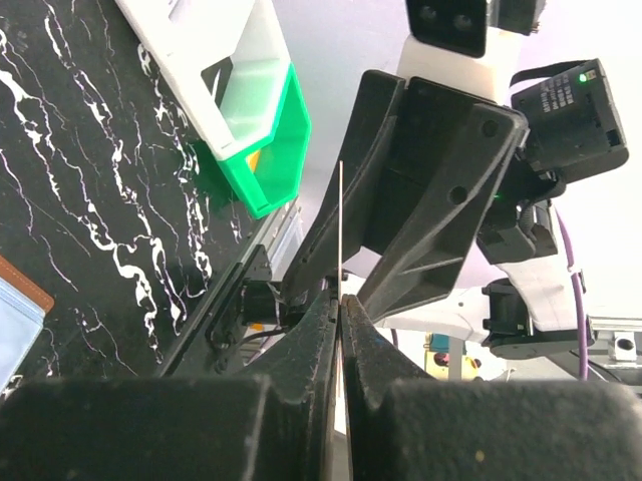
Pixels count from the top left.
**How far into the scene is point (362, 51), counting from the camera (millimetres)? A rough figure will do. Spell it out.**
six hundred fifty-eight millimetres

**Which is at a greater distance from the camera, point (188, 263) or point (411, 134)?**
point (188, 263)

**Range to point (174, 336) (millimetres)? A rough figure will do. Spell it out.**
four hundred seventy-two millimetres

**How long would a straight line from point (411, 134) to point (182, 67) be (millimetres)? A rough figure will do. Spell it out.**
two hundred eighty-seven millimetres

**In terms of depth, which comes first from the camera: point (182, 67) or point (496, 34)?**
point (496, 34)

